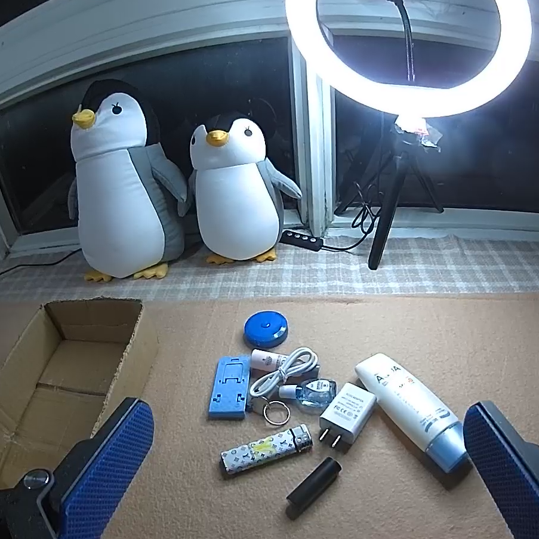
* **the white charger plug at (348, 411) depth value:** 315 mm.
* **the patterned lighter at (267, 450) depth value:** 301 mm.
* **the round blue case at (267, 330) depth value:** 412 mm.
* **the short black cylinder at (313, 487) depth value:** 270 mm.
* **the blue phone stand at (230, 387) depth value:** 361 mm.
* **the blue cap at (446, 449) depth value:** 274 mm.
